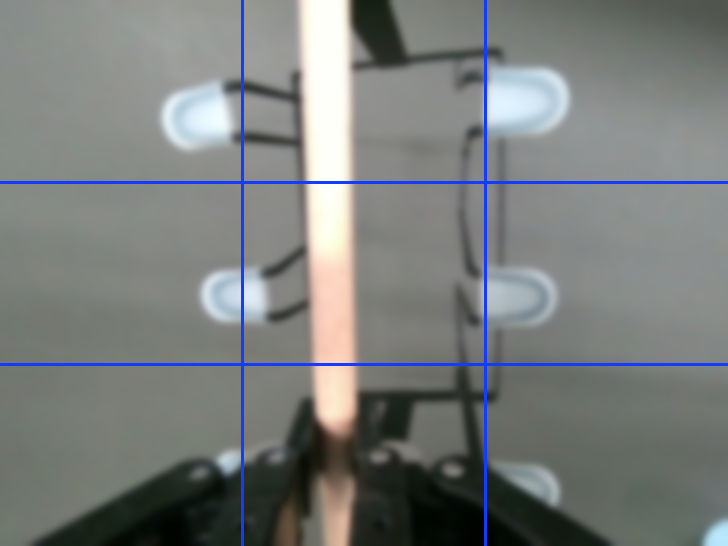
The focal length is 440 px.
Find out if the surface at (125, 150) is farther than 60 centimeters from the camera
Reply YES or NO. NO
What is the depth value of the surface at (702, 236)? Approximately 46.2 centimeters.
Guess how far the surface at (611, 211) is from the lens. That's 45.5 centimeters.
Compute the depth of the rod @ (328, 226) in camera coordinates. Estimated at 12.7 centimeters.
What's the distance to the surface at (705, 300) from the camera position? That's 48.0 centimeters.
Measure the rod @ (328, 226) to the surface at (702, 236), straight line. It's about 49.7 centimeters.
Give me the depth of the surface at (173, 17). 40.5 centimeters from the camera.
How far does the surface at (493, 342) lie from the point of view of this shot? Maybe 49.1 centimeters.
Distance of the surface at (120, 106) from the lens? About 42.3 centimeters from the camera.
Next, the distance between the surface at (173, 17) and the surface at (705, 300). My estimate is 61.8 centimeters.
